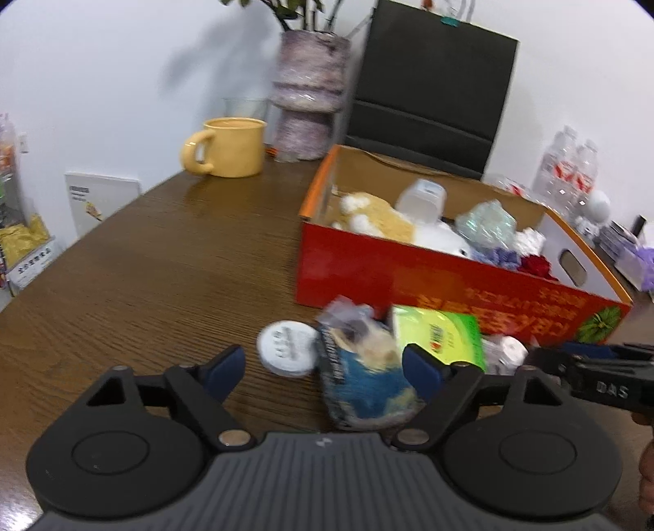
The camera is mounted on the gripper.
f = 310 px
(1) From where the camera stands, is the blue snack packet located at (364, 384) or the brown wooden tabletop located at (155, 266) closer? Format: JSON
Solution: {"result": "blue snack packet"}
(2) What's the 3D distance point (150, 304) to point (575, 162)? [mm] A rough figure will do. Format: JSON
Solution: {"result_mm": 758}
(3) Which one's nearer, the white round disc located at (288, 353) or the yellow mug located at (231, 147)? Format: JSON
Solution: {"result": "white round disc"}
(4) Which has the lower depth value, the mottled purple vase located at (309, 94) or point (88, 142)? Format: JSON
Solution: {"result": "mottled purple vase located at (309, 94)"}
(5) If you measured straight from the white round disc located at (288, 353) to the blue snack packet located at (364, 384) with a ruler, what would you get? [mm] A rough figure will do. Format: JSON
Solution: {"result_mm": 50}
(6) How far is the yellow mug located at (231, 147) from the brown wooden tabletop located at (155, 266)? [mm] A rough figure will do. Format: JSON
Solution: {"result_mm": 229}
